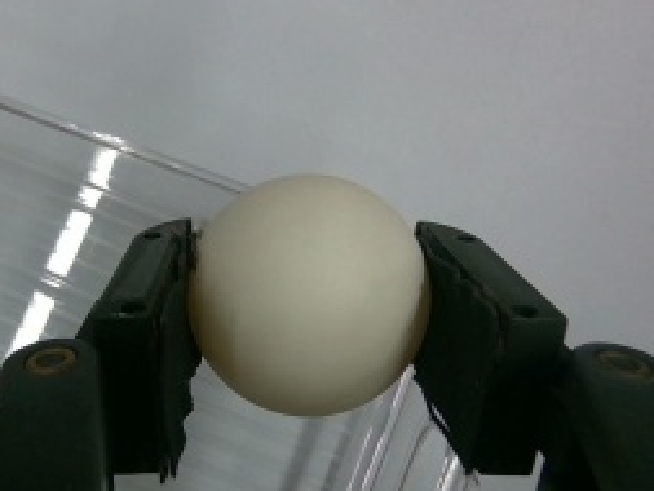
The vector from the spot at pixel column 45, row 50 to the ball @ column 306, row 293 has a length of 197 millimeters.
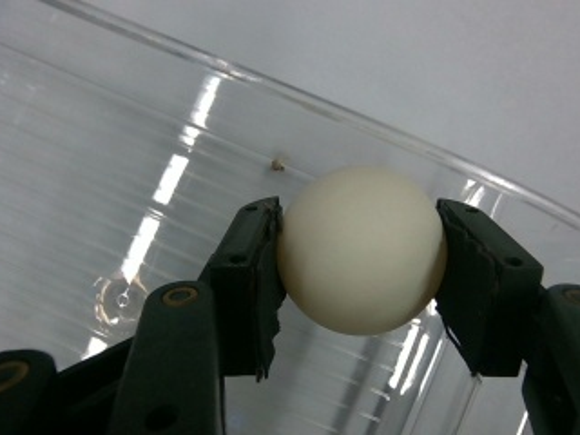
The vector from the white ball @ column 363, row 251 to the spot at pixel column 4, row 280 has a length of 162 millimeters.
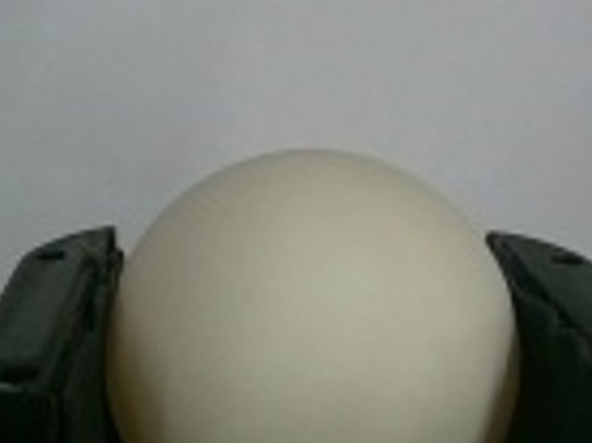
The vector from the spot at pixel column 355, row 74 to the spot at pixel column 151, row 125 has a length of 56 millimeters.
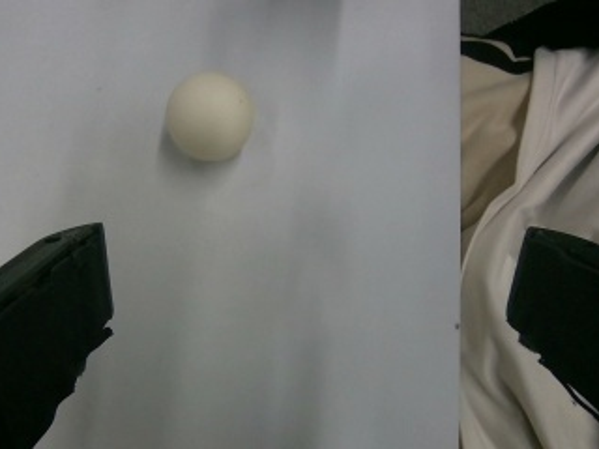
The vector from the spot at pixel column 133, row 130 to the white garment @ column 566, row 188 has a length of 254 millimeters.
